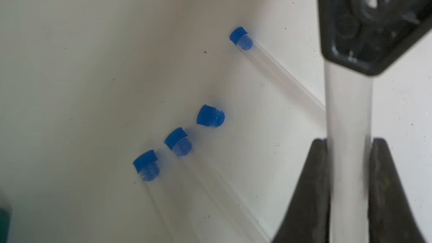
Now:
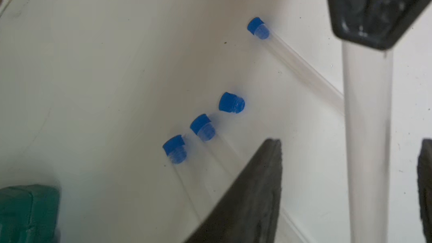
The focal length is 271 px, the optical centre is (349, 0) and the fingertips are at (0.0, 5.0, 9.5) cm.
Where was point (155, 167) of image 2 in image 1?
[122, 185]
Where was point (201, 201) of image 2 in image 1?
[174, 221]
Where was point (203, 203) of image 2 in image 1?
[176, 223]
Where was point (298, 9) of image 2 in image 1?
[283, 20]
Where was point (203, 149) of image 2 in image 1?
[178, 165]
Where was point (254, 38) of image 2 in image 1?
[236, 48]
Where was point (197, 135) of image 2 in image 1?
[171, 150]
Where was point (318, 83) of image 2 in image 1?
[302, 97]
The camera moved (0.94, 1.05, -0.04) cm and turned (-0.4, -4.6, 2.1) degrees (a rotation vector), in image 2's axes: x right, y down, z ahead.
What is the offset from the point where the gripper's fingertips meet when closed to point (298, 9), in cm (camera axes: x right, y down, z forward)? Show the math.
In image 1: (283, 20)
Lens distortion: small, but non-square pixels can throw off triangulation
Depth by eye ≈ 29.2 cm
Right of the camera = (x - centre x) · depth / focal length = (298 - 349) · 29.2 / 271 = -5.5 cm
Down from the camera = (y - centre y) · depth / focal length = (9 - 0) · 29.2 / 271 = 1.0 cm
From the fingertips = (right, down, depth) - fingertips = (-5.5, 1.0, 29.2) - (0.0, 5.0, 9.5) = (-5.5, -4.0, 19.7) cm
Between the fingers? no
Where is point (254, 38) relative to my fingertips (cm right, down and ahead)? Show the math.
In image 1: (236, 48)
Lens distortion: small
Without the rotation = (236, 48) rotated by (0.4, 4.6, -2.1) degrees = (263, 48)
Disparity in y = 48 - 38 = 10 px
Pixels from centre = 48 - 0 = 48 px
Depth = (focal length · move down - pixels from centre · move ahead) / disparity = (271 · 1.05 - 48 · (-0.04)) / 10 = (284.55 - (-1.92)) / 10 = 286.47 / 10 = 28.6 cm
Right of the camera ≈ -10.1 cm
Down from the camera ≈ 3.8 cm
From the fingertips = (right, down, depth) - fingertips = (-10.1, 3.8, 28.6) - (0.0, 5.0, 9.5) = (-10.1, -1.2, 19.1) cm
Between the fingers? no
